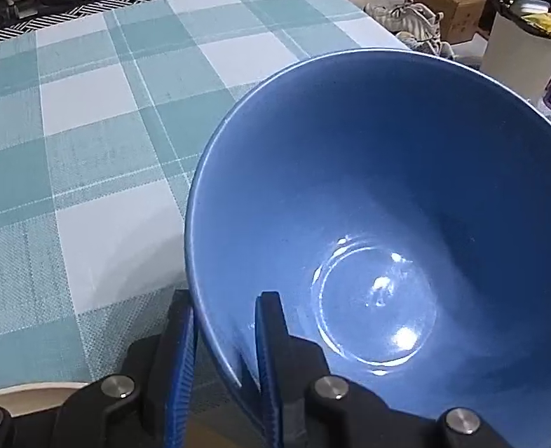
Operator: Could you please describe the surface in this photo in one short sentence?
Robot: It is covered with a teal and white checked cloth.
Operator: How far away does point (521, 441) sit from the point where this was shot?
Robot: about 4.5 in
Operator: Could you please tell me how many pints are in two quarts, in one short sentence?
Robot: There are four pints in two quarts.
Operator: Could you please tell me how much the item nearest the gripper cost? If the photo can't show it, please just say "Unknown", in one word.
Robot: Unknown
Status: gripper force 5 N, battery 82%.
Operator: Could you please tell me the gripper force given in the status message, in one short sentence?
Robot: The gripper force is 5 N.
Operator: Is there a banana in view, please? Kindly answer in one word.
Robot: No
Operator: Which is the more faraway one, point (83, 109) or the big bowl at pixel (401, 243)?
Robot: point (83, 109)
